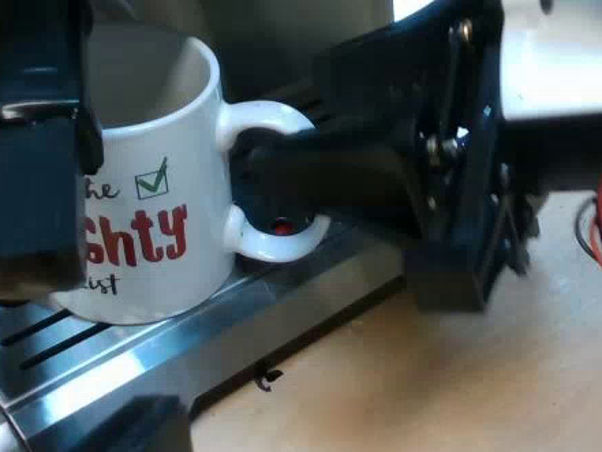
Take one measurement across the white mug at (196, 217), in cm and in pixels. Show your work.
Physical size: about 10.0 cm
Edges: (183, 310), (218, 66)
Size in the image = sqrt((218 - 183)^2 + (310 - 66)^2) = 246 px
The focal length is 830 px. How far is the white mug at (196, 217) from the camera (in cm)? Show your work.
Depth = focal length * physical size / size in the image = 830 * 10.0 / 246 = 33.7 cm
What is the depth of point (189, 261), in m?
0.329
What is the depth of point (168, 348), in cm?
33.4
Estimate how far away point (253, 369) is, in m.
0.396
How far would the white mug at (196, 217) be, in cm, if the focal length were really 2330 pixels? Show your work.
Depth = focal length * physical size / size in the image = 2330 * 10.0 / 246 = 94.7 cm
